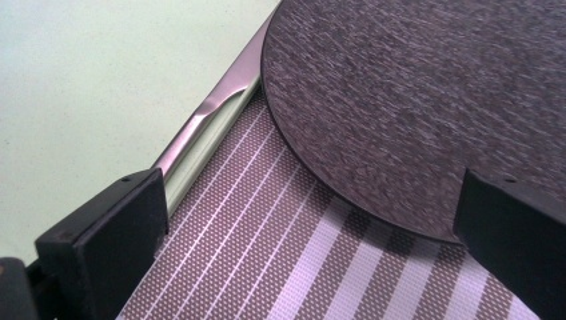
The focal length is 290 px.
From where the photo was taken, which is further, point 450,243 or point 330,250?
point 330,250

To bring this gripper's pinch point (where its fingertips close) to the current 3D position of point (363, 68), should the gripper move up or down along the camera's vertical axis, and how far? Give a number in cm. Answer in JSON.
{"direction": "up", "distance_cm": 5.9}

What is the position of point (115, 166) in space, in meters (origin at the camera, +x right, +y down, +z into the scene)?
(-0.098, 0.004, 0.170)

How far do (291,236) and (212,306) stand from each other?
49 millimetres

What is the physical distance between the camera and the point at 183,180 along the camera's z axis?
0.512ft

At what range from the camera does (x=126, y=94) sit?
0.192 metres

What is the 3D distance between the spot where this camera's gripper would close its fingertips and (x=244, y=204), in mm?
53

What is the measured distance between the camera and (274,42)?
6.66 inches

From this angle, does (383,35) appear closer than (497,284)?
No

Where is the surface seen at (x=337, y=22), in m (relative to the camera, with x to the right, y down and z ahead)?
(0.034, -0.085, 0.179)

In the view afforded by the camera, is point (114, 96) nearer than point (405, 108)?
No

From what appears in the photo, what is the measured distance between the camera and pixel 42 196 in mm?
165

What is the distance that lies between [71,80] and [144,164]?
3.65 inches

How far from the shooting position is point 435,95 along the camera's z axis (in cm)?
16.0

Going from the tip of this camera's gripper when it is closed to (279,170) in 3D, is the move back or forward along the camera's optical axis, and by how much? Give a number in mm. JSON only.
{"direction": "forward", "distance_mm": 48}

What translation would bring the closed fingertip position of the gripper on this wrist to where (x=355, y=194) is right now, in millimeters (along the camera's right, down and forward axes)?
(25, 9, 20)

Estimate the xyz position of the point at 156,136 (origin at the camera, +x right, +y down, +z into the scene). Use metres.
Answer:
(-0.076, -0.014, 0.176)

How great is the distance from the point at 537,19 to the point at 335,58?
0.122 meters

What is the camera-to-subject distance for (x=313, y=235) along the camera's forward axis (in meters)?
0.145

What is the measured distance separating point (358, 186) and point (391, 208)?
0.69 inches

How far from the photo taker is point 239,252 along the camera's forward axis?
14.4 centimetres

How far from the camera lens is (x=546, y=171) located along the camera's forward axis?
139 mm

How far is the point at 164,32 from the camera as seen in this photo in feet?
0.690

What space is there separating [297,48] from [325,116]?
48 mm

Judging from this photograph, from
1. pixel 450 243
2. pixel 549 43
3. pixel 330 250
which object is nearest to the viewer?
pixel 450 243

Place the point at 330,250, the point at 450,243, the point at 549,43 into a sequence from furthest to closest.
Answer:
the point at 549,43 > the point at 330,250 > the point at 450,243

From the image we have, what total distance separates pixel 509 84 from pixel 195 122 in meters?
0.178
